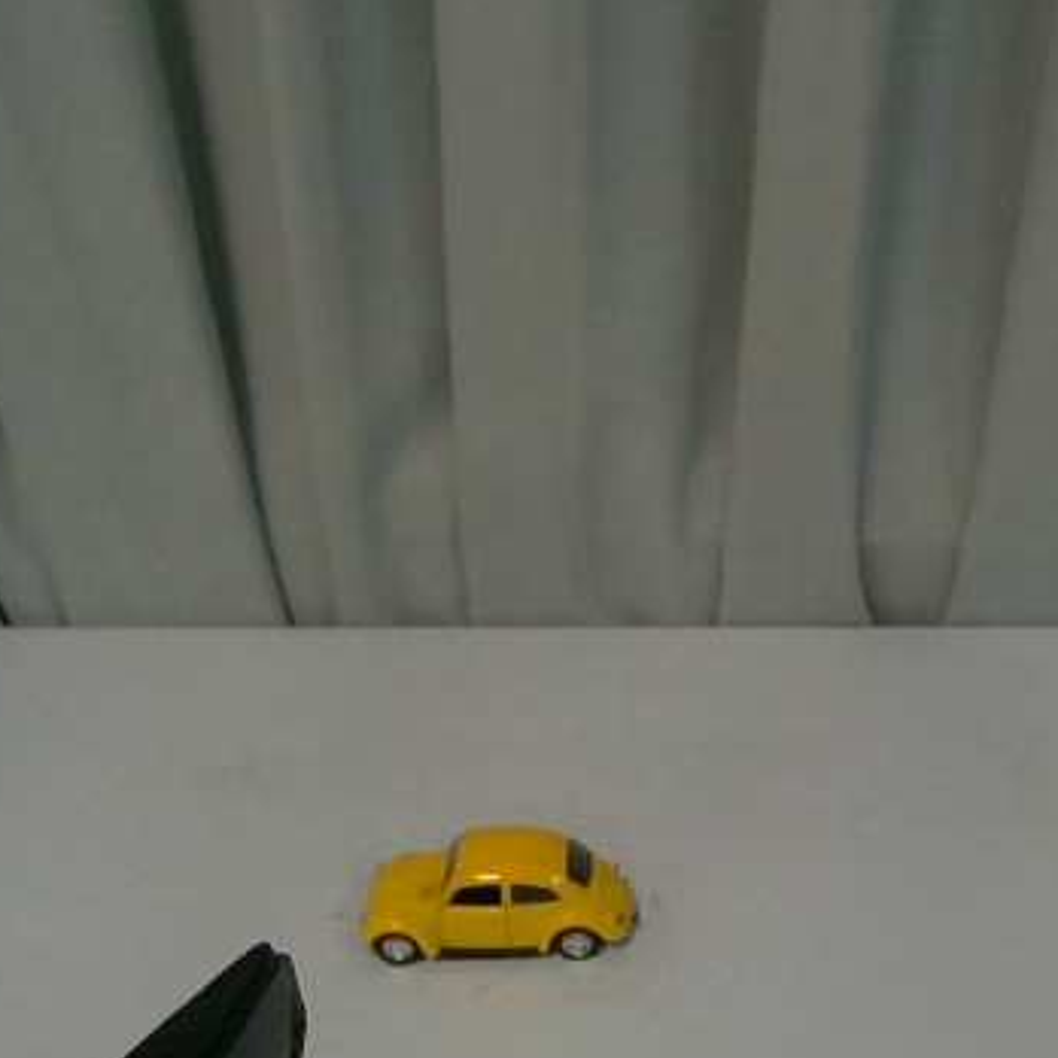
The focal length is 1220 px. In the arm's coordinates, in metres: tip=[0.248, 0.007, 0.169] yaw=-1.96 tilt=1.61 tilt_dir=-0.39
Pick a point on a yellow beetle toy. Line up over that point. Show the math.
Yellow beetle toy: at (503, 898)
Spot straight below the gripper: below the picture
Gap right in the picture: about -0.059 m
Gap up in the picture: about 0.267 m
Picture right, in the arm's axes = (cos(yaw), sin(yaw)) = (cos(-1.96), sin(-1.96)) = (-0.379, -0.925)
Picture up, in the arm's axes = (-sin(yaw), cos(yaw)) = (0.925, -0.379)
Move = gap right * picture right + gap up * picture up = -0.059 * (-0.379, -0.925) + 0.267 * (0.925, -0.379) = (0.269, -0.047) m
Goal = tip + move = (0.248, 0.007) + (0.269, -0.047) = (0.517, -0.040) m
Length of the move = sqrt(0.269^2 + (-0.047)^2) = 0.273 m
Lined up before the move (within 0.02 m)? 0.273 >= 0.02, so no
